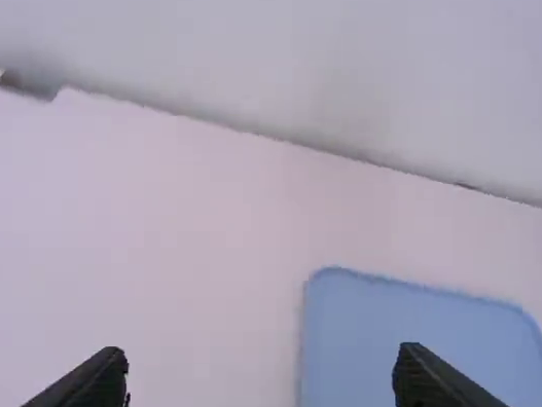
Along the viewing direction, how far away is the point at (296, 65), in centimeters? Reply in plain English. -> The distance from the camera to the point at (296, 65) is 45.8 centimeters.
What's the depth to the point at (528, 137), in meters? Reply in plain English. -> Along the camera's viewing axis, the point at (528, 137) is 0.503 meters out.
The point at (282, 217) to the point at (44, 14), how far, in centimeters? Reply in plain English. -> The distance of the point at (282, 217) from the point at (44, 14) is about 34.2 centimeters.
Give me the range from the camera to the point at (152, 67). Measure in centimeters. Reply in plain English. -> The point at (152, 67) lies at roughly 47.8 centimeters from the camera.
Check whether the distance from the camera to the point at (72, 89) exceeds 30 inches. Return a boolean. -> false
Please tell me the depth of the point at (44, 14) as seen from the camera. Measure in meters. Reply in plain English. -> The point at (44, 14) is at a depth of 0.438 meters.
